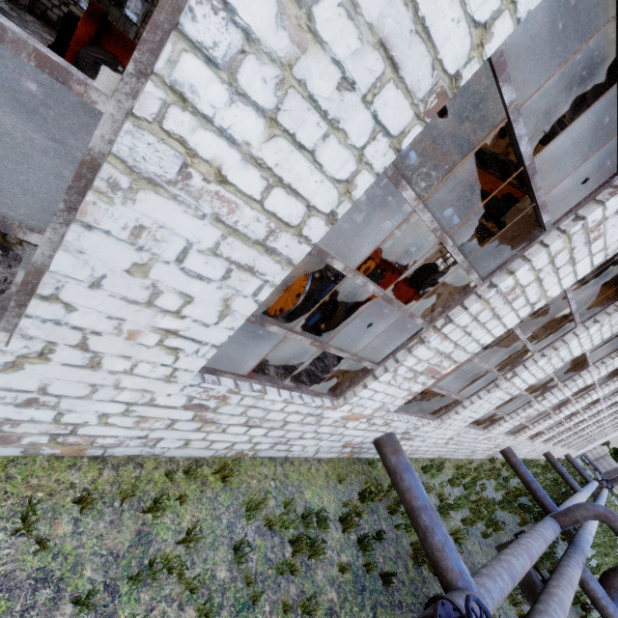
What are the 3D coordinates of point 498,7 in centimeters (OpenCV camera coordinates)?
(122, -195, 199)

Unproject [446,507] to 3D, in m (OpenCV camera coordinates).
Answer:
(3.96, 5.71, 8.90)

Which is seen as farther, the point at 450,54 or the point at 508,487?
the point at 508,487

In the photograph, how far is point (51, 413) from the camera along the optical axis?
321 centimetres

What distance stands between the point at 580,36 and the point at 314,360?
309 inches

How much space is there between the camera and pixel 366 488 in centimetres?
695

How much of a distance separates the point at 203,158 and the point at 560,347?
28.5ft

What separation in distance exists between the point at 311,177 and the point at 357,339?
28.6ft

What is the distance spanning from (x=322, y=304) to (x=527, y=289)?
5.56 meters

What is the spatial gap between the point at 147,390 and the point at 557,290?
247 inches

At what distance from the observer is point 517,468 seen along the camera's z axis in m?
14.8

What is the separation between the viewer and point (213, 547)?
4250 mm

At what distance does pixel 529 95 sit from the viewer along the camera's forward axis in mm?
10562

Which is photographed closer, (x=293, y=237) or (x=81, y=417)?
(x=293, y=237)

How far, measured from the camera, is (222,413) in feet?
14.2

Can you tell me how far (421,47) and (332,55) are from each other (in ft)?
2.04

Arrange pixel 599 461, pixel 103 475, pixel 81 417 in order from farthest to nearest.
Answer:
1. pixel 599 461
2. pixel 103 475
3. pixel 81 417

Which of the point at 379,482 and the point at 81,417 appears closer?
the point at 81,417

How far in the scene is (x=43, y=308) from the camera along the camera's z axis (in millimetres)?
2391

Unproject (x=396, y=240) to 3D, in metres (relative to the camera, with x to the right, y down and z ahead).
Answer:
(8.14, -6.34, 28.77)

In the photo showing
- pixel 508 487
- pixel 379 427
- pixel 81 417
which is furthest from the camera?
pixel 508 487

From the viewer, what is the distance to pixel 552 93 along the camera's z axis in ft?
12.4

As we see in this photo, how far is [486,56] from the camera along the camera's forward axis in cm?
218
